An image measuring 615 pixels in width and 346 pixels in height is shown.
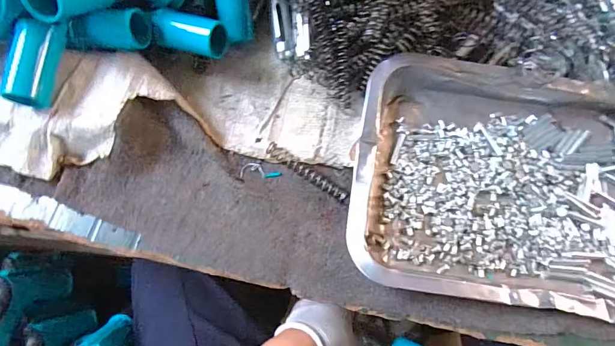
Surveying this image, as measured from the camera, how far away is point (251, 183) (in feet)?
1.014

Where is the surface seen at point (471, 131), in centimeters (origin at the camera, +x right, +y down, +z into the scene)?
(13.9, -3.5, 31.7)

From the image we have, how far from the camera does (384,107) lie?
12.41 inches

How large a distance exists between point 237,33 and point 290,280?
22.1cm

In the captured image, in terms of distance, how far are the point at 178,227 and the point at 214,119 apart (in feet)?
0.323

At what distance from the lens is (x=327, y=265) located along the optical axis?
288mm

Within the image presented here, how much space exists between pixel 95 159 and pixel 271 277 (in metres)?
0.172

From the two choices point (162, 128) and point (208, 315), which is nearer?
point (162, 128)

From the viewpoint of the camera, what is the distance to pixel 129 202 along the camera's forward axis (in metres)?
0.304

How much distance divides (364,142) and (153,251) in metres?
0.187

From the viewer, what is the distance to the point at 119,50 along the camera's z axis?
31.2 centimetres

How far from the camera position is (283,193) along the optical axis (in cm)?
30.6

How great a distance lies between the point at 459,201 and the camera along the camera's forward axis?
0.302m

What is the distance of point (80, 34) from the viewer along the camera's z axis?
0.982 feet

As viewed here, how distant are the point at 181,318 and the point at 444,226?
0.921ft

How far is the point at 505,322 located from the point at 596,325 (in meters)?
0.064

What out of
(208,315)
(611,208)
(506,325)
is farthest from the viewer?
(208,315)

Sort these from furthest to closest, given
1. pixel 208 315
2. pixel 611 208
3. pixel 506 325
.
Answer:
1. pixel 208 315
2. pixel 611 208
3. pixel 506 325

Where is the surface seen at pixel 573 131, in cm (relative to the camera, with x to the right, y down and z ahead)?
(22.5, -3.5, 31.5)

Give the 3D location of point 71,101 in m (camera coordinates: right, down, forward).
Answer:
(-0.184, -0.056, 0.290)

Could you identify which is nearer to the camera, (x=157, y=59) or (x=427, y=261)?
(x=427, y=261)

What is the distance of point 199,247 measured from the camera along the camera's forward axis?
29.2cm
